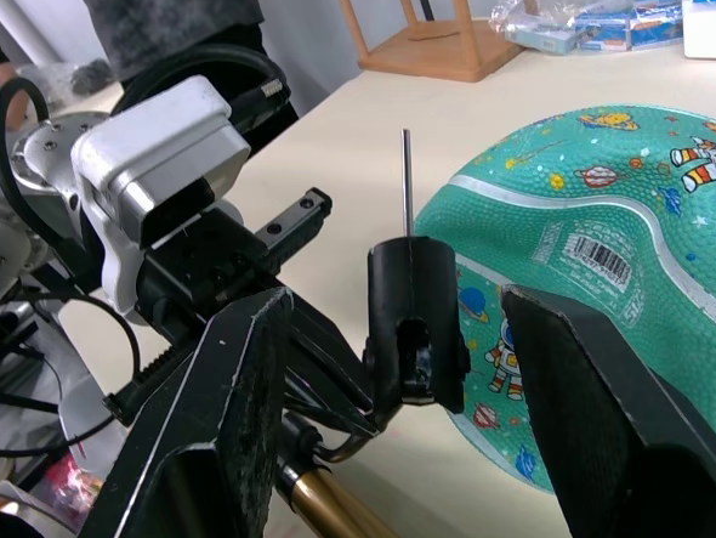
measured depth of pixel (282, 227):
19.4 cm
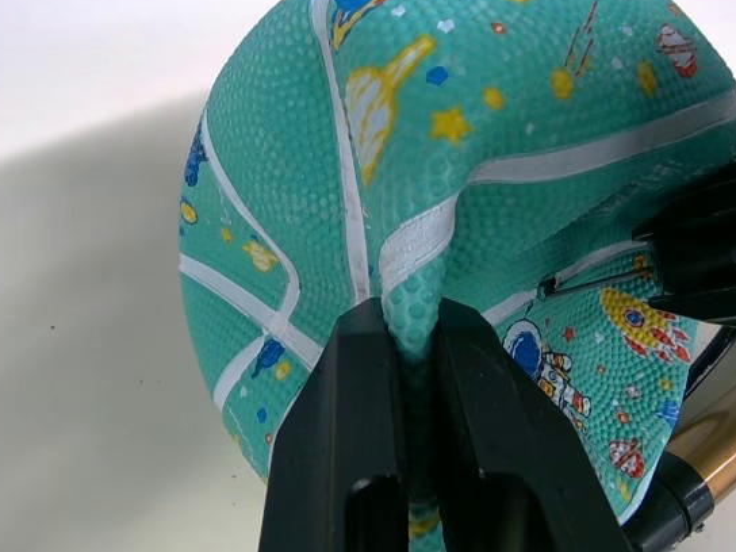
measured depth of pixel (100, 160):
23.4 cm
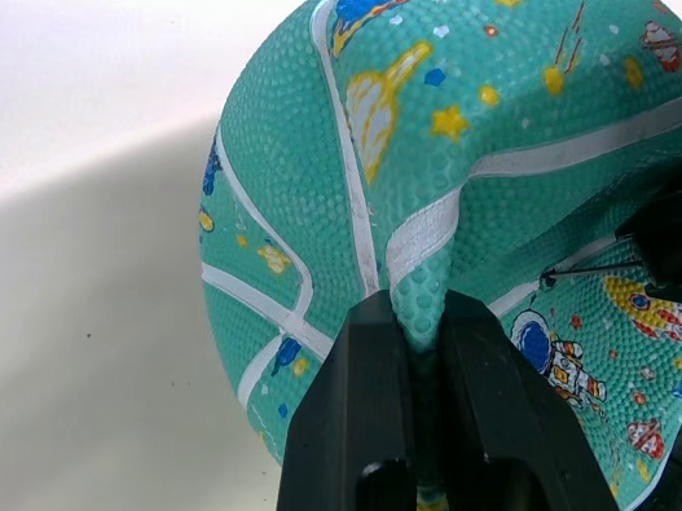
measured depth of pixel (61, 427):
18.4 cm
